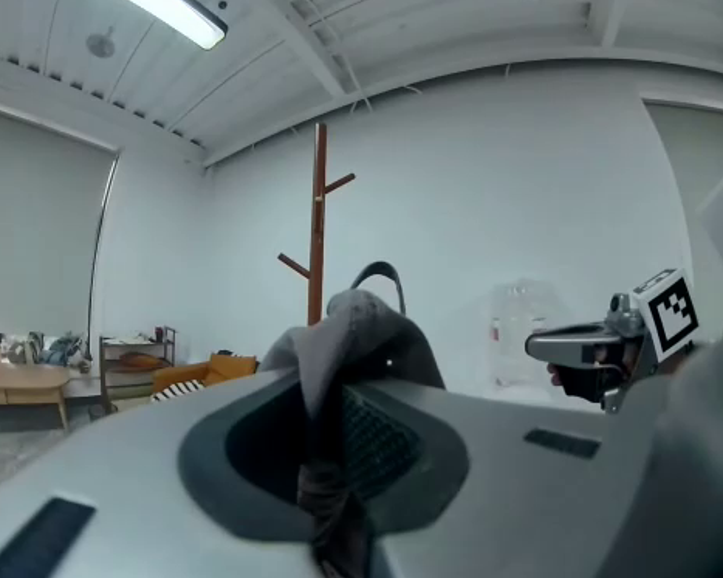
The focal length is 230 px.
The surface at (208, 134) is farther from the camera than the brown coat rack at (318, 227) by 1.26 m.
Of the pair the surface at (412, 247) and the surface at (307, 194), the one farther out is the surface at (307, 194).
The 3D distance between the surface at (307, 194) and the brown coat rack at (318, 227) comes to 1.33 m.
